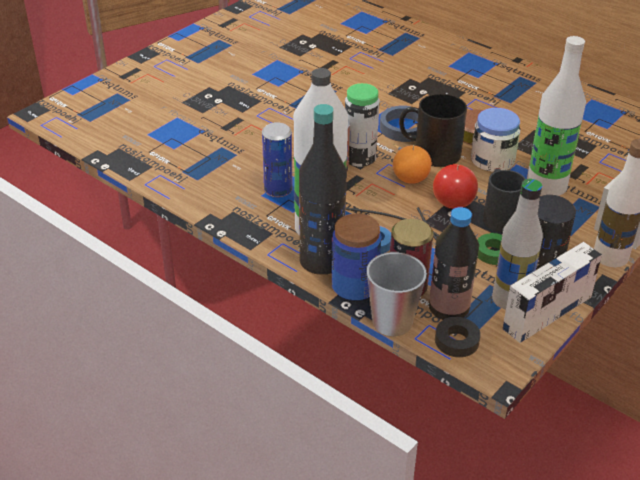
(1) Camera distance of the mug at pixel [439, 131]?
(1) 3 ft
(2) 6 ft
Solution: (2)
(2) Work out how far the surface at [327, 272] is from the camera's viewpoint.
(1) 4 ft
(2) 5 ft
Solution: (2)
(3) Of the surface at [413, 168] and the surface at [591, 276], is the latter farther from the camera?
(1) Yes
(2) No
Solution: (2)
